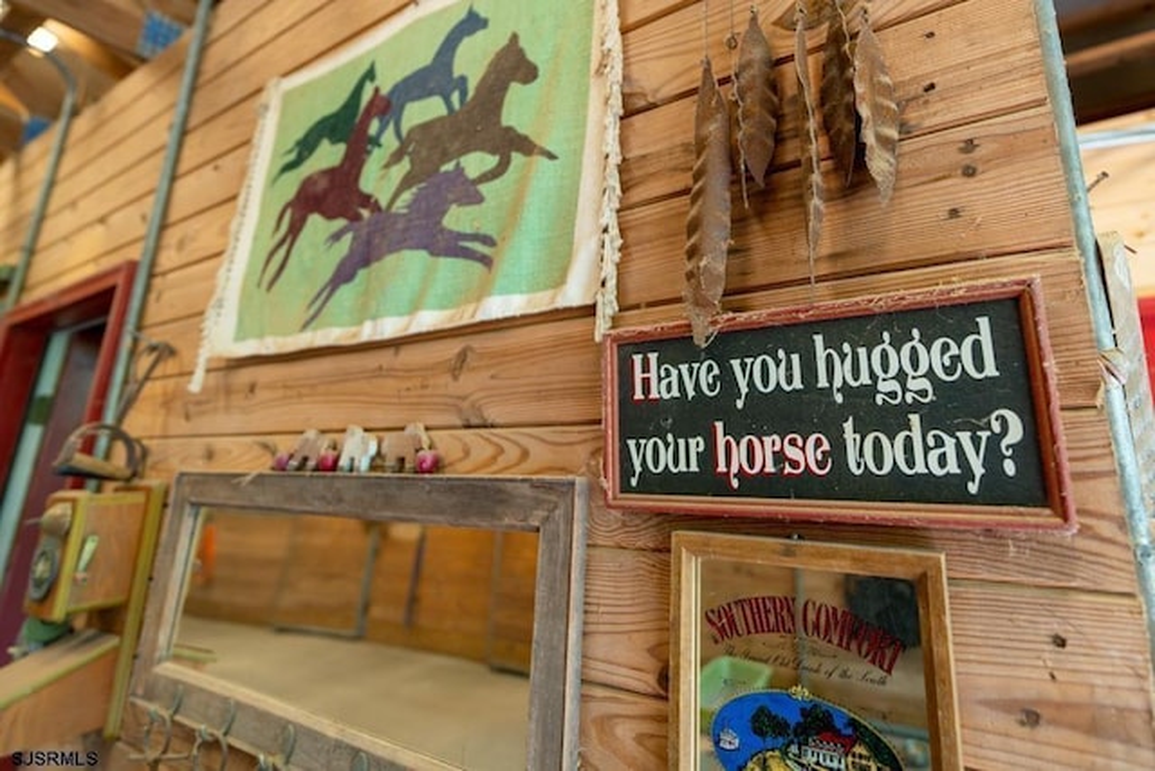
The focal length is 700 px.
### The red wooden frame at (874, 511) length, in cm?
40.0

